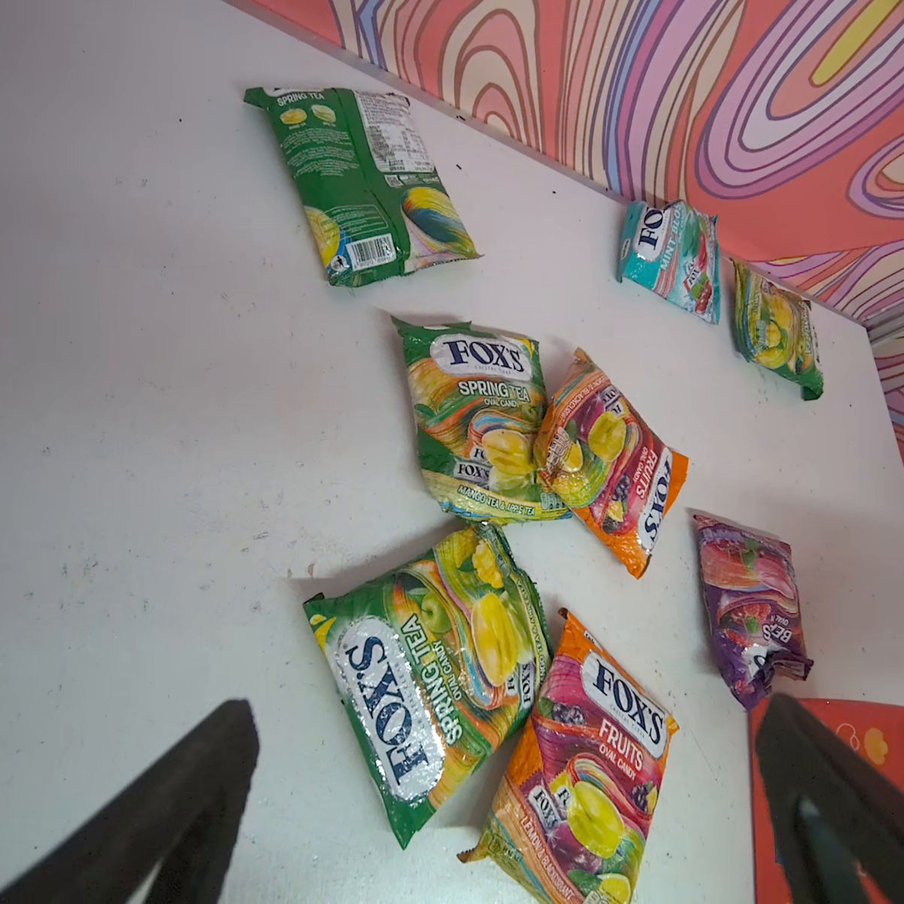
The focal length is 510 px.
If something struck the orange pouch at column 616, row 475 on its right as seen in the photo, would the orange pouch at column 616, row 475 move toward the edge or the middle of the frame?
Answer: The middle
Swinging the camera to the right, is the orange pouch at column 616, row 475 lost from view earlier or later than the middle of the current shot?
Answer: Later
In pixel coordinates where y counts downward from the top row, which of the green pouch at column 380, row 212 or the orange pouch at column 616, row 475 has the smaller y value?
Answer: The green pouch
